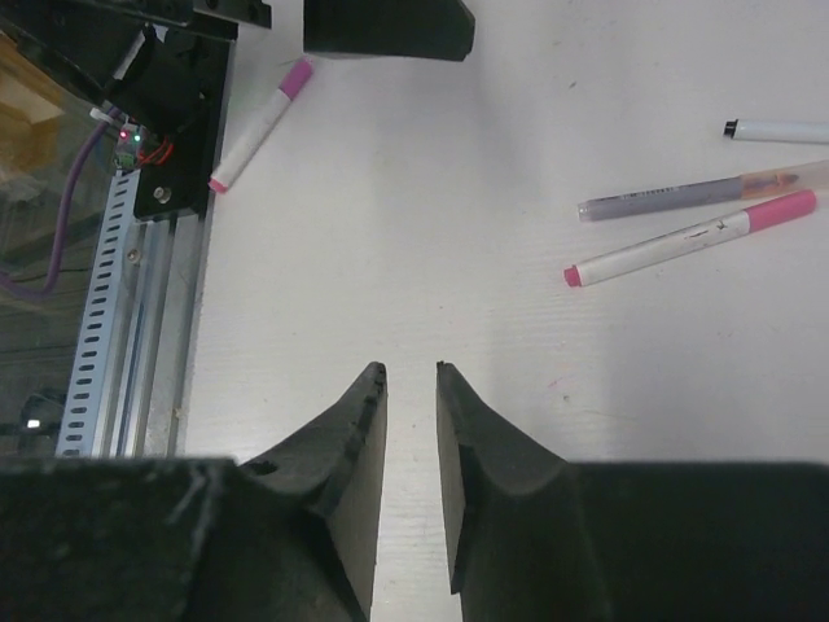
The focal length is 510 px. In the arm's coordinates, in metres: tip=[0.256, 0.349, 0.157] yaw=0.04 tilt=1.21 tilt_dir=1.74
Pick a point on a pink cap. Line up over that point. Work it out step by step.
Pink cap: at (301, 71)
Spot straight below the gripper: (500, 419)
Gap right in the image ≈ -0.141 m
Gap up in the image ≈ 0.270 m
Image right, in the arm's axes = (cos(yaw), sin(yaw)) = (cos(0.04), sin(0.04)) = (0.999, 0.040)
Image up, in the arm's axes = (-sin(yaw), cos(yaw)) = (-0.040, 0.999)
Move = gap right × image right + gap up × image up = -0.141 × (0.999, 0.040) + 0.270 × (-0.040, 0.999) = (-0.152, 0.264) m
New position = tip + move = (0.256, 0.349) + (-0.152, 0.264) = (0.104, 0.613) m
Length of the move = √((-0.152)² + 0.264²) = 0.305 m
Lined up already (within 0.02 m)? 0.305 ≥ 0.02, so no
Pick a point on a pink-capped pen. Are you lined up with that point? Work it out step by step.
Pink-capped pen: at (268, 113)
Spot straight below the gripper: (500, 419)
Gap right in the image ≈ -0.170 m
Gap up in the image ≈ 0.242 m
Image right, in the arm's axes = (cos(yaw), sin(yaw)) = (cos(0.04), sin(0.04)) = (0.999, 0.040)
Image up, in the arm's axes = (-sin(yaw), cos(yaw)) = (-0.040, 0.999)
Move = gap right × image right + gap up × image up = -0.170 × (0.999, 0.040) + 0.242 × (-0.040, 0.999) = (-0.180, 0.235) m
New position = tip + move = (0.256, 0.349) + (-0.180, 0.235) = (0.076, 0.584) m
Length of the move = √((-0.180)² + 0.235²) = 0.296 m
Lined up (within 0.02 m)? 0.296 ≥ 0.02, so no
